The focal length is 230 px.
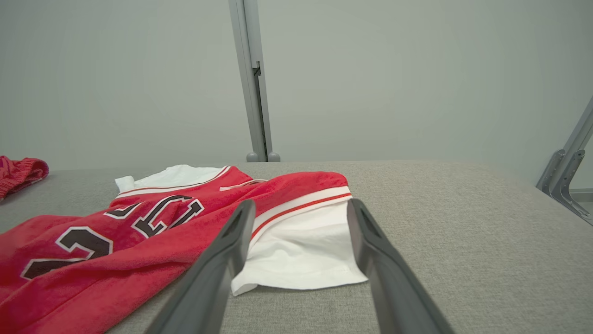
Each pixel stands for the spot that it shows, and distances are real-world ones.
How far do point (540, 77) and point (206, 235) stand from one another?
3.019 ft

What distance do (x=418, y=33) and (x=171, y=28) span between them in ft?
2.073

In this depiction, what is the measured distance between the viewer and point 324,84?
633 millimetres

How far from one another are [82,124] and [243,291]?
895 mm

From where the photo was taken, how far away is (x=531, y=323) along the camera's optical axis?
0.525 feet

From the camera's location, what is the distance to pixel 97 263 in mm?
173

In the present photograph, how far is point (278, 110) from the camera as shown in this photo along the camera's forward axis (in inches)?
26.69

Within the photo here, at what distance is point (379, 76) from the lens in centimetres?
61.6

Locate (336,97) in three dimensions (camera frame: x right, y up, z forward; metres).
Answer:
(0.114, 0.257, 0.651)

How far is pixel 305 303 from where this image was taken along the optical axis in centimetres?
17.7

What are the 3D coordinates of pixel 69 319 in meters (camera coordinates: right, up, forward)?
(-0.162, -0.094, 0.154)

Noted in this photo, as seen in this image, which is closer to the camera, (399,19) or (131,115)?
(399,19)

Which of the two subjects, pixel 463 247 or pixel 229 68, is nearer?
pixel 463 247

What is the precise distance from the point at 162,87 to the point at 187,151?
0.665 feet

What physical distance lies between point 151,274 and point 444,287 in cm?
23.7

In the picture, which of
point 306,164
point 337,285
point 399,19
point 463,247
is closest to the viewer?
point 337,285

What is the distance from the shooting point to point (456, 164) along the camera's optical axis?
396mm

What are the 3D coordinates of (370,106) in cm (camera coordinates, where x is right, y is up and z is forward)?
(21.6, 23.5, 66.0)

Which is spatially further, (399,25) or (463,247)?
(399,25)

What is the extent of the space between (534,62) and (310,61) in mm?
604

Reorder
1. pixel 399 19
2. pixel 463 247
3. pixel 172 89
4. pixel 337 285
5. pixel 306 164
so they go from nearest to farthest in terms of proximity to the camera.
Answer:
pixel 337 285, pixel 463 247, pixel 306 164, pixel 399 19, pixel 172 89

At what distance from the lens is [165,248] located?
0.184 meters

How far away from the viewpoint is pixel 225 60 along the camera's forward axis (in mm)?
613
